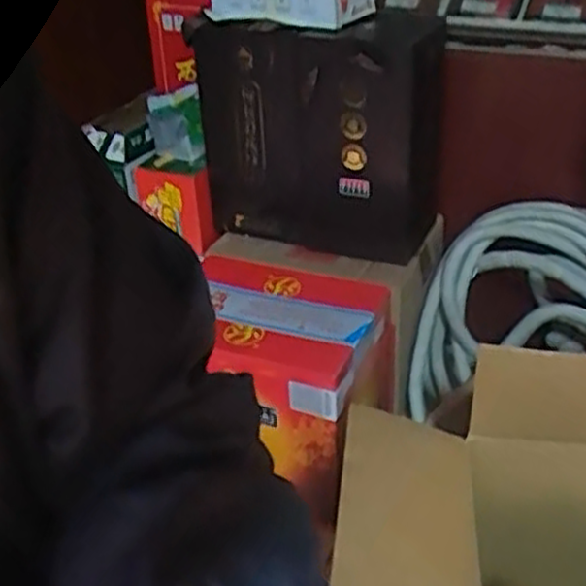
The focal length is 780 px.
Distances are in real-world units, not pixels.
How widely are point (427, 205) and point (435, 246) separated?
18.3cm

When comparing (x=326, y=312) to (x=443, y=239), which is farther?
(x=443, y=239)

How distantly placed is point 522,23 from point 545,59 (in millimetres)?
63

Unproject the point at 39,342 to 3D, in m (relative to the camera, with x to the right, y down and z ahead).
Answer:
(-0.086, 0.017, 0.266)

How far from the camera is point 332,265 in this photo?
1.240 m

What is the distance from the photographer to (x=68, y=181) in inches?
10.75

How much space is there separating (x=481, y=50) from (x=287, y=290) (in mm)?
471

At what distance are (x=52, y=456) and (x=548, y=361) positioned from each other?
0.642m

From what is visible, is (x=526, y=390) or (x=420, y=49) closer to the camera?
(x=526, y=390)

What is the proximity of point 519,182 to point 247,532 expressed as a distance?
3.567ft

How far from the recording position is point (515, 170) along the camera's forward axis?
1240 millimetres

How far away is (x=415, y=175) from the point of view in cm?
114.0

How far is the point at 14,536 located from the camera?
271 mm

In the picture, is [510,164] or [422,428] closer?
[422,428]

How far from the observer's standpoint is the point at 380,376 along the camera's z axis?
3.832 ft

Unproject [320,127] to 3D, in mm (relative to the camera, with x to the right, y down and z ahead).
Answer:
(41, -247, 1150)

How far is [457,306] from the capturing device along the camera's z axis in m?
1.255

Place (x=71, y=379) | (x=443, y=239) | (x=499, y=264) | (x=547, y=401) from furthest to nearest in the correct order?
(x=443, y=239) > (x=499, y=264) > (x=547, y=401) > (x=71, y=379)

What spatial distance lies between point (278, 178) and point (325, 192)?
79 mm

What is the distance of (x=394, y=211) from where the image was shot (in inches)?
46.13

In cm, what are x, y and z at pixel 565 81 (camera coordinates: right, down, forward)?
(40.0, -31.1, 112.2)

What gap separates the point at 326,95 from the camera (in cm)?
111.2

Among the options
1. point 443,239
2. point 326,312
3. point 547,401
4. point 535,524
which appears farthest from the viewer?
point 443,239
